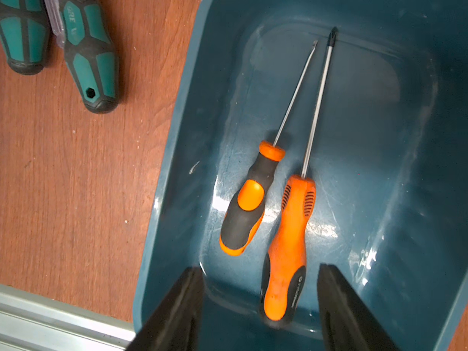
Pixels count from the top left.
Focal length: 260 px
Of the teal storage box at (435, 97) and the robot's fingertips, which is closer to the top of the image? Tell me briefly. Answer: The teal storage box at (435, 97) is nearer the top of the image than the robot's fingertips.
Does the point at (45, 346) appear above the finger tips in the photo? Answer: No.
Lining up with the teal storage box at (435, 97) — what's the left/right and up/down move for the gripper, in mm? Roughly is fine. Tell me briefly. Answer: About 112 mm to the right and 35 mm up.
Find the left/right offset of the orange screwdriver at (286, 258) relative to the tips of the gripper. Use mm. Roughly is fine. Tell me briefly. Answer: Close to 13 mm to the right.
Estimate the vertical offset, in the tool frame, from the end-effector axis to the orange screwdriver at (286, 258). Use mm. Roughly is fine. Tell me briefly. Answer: Shift 57 mm down.
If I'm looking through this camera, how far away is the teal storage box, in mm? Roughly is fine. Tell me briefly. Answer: I'd say 171 mm.
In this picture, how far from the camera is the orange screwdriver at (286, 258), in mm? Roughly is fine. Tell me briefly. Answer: That's 172 mm.
